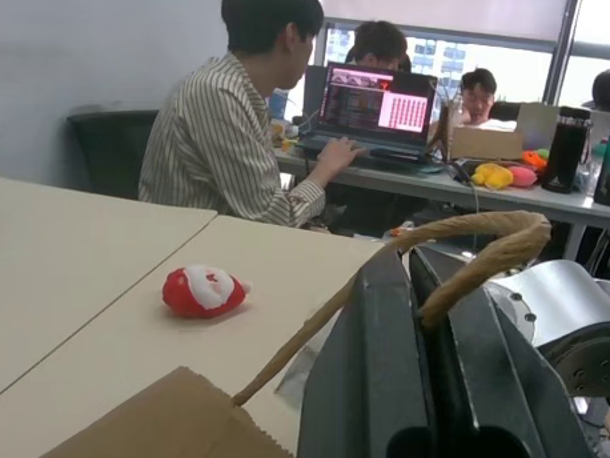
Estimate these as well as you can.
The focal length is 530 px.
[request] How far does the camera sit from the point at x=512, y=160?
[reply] 1291 mm
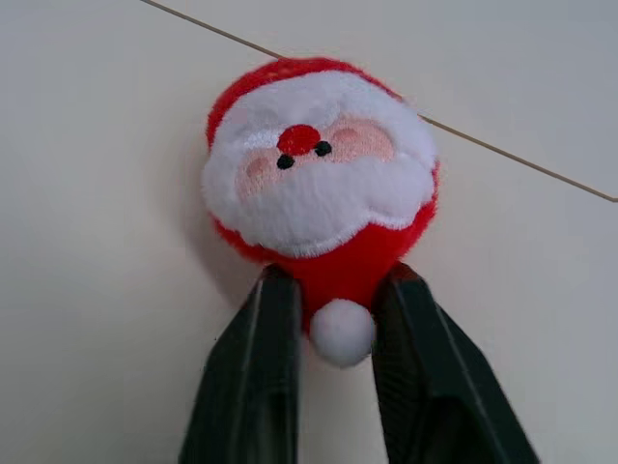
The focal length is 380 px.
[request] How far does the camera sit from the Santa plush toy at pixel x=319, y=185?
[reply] 79 mm
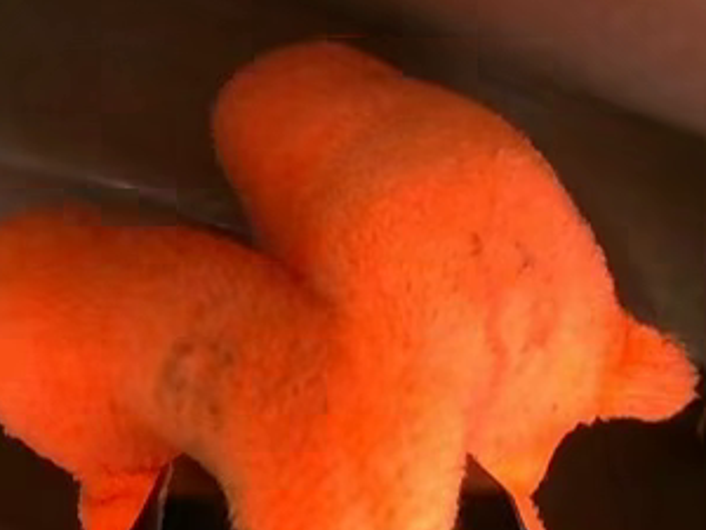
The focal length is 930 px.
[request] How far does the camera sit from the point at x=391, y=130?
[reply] 91 mm
